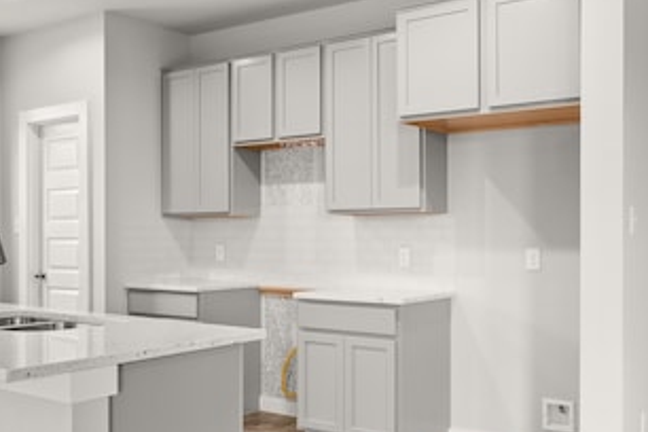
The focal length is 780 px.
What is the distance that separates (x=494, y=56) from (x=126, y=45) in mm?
2671

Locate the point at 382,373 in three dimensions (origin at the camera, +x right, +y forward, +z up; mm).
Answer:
(309, 4145, -840)

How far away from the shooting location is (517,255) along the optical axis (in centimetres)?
437

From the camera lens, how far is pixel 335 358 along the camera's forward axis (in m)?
4.33

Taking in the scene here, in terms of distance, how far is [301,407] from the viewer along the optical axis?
14.8 ft

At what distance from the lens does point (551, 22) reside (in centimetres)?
375

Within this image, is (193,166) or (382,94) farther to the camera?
(193,166)

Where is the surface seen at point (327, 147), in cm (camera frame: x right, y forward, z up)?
(2, 475, 41)

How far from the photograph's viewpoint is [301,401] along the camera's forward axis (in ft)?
14.8

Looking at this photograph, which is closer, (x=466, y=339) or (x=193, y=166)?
(x=466, y=339)

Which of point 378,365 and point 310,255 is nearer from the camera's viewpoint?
point 378,365

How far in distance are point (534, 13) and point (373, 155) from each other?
3.99 ft

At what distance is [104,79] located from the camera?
17.0ft

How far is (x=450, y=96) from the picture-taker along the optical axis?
13.3ft

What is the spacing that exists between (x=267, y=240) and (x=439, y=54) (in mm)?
1932

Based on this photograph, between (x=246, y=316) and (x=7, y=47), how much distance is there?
275cm

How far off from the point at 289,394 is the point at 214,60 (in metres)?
2.46

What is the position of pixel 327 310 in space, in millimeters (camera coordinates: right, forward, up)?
(17, 4395, -532)

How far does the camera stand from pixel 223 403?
8.47 ft

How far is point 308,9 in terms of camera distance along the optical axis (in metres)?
5.21

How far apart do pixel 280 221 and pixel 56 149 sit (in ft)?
5.80
